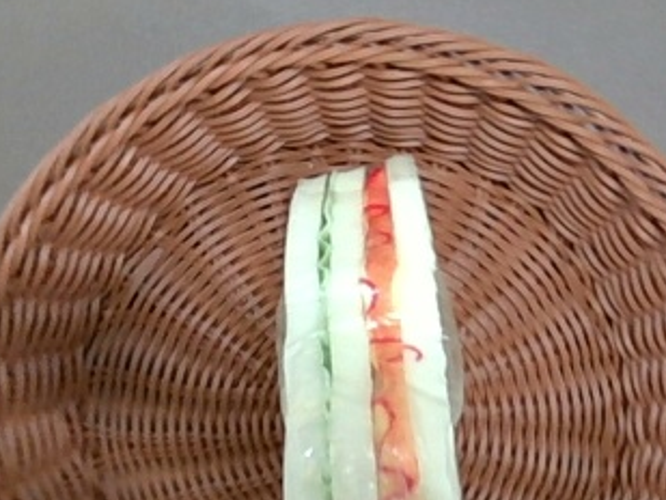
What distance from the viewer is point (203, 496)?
0.333 m

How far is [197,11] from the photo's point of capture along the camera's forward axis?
34.4 cm

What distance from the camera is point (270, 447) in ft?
1.088

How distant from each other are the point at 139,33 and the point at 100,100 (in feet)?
0.102

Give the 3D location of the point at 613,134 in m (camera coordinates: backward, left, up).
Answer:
(-0.285, -0.095, 0.039)

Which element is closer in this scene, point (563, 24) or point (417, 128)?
point (417, 128)

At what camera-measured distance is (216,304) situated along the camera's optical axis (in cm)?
33.2

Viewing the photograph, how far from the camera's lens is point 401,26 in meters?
0.286

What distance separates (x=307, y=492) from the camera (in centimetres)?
22.5

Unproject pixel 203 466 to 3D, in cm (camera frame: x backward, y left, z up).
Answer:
(-33.3, 5.2, -8.8)

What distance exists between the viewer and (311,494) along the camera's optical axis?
0.735ft

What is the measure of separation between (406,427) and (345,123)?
0.438 ft

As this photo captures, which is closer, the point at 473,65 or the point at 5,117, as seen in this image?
the point at 473,65

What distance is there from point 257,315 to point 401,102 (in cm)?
9.9

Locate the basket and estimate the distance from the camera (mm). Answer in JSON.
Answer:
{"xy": [91, 324], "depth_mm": 334}

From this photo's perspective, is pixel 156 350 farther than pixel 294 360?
Yes

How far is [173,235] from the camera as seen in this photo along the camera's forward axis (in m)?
0.334

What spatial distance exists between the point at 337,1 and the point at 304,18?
0.58 inches
